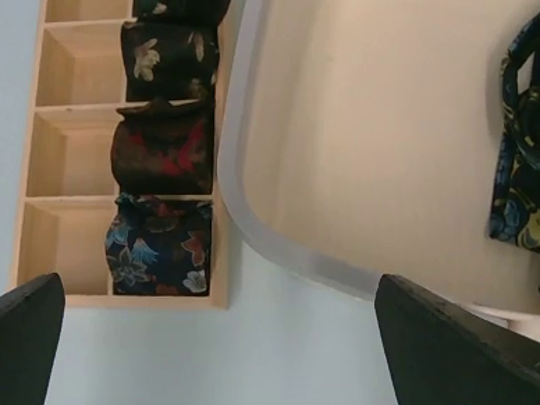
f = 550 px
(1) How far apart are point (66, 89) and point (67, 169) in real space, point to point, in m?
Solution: Roughly 0.070m
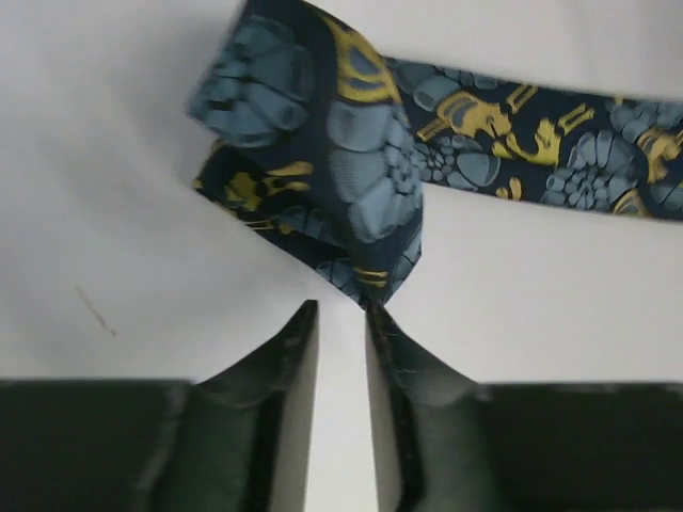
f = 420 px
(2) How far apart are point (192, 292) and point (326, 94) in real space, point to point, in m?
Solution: Roughly 0.108m
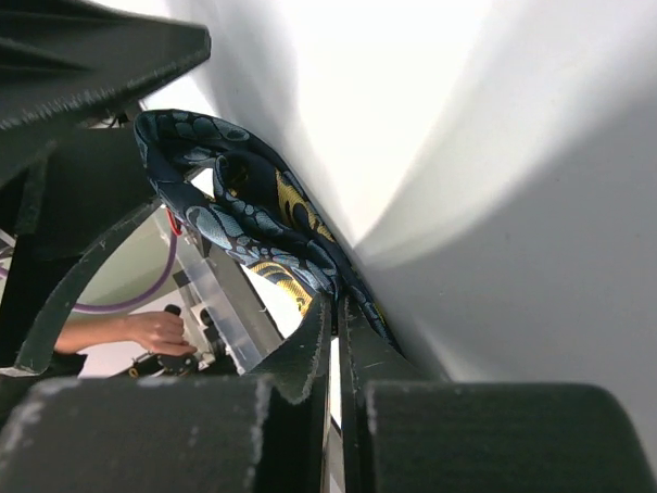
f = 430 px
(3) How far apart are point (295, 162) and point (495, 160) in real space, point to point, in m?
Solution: Roughly 0.087m
